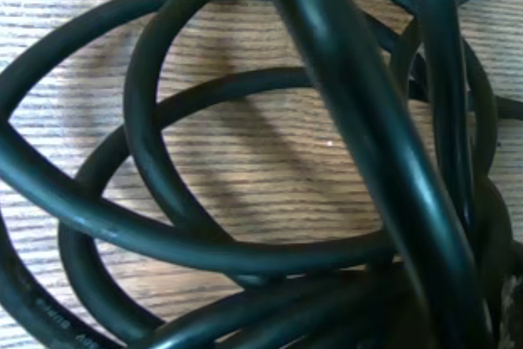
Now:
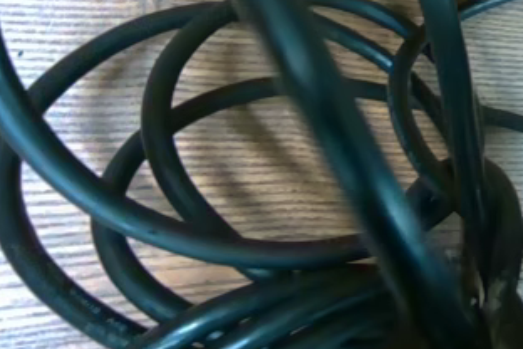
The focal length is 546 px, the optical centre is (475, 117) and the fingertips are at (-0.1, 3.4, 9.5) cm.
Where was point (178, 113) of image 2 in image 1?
[170, 105]
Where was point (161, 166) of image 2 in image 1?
[146, 163]
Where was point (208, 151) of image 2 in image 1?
[200, 147]
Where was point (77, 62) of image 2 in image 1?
[53, 48]
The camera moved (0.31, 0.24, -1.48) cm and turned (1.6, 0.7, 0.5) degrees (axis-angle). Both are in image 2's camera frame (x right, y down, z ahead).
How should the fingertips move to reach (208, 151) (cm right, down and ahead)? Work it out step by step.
Same point in image 1: (200, 147)
Lens distortion: small
Corrected for the turn = (200, 147) rotated by (-1.6, -0.7, -0.5) degrees = (191, 165)
Parallax in x = 191 - 208 = -17 px
Pixels from centre = 191 - 475 = -284 px
Depth = (focal length · move right - pixels from centre · move ahead) / parallax = (546 · 0.31 - (-284) · (-1.48)) / (-17) = (169.26 - 420.32) / (-17) = -251.06 / (-17) = 14.8 cm
Right of the camera = (x - centre x) · depth / focal length = (208 - 475) · 14.8 / 546 = -7.2 cm
Down from the camera = (y - centre y) · depth / focal length = (151 - 117) · 14.8 / 546 = 0.9 cm
Offset = (right, down, depth) - fingertips = (-7.2, 0.9, 14.8) - (-0.1, 3.4, 9.5) = (-7.1, -2.5, 5.3) cm
Would the fingertips close on that exact spot? no
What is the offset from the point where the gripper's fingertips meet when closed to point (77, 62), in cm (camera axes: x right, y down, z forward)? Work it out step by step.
Same point in image 1: (53, 48)
Lens distortion: small
Corrected for the turn = (53, 48) rotated by (-1.6, -0.7, -0.5) degrees = (43, 67)
Parallax in x = 43 - 77 = -34 px
Pixels from centre = 43 - 475 = -432 px
Depth = (focal length · move right - pixels from centre · move ahead) / parallax = (546 · 0.31 - (-432) · (-1.48)) / (-34) = (169.26 - 639.36) / (-34) = -470.1 / (-34) = 13.8 cm
Right of the camera = (x - centre x) · depth / focal length = (77 - 475) · 13.8 / 546 = -10.1 cm
Down from the camera = (y - centre y) · depth / focal length = (62 - 117) · 13.8 / 546 = -1.4 cm
Offset = (right, down, depth) - fingertips = (-10.1, -1.4, 13.8) - (-0.1, 3.4, 9.5) = (-10.0, -4.8, 4.3) cm
Would the fingertips close on that exact spot? no
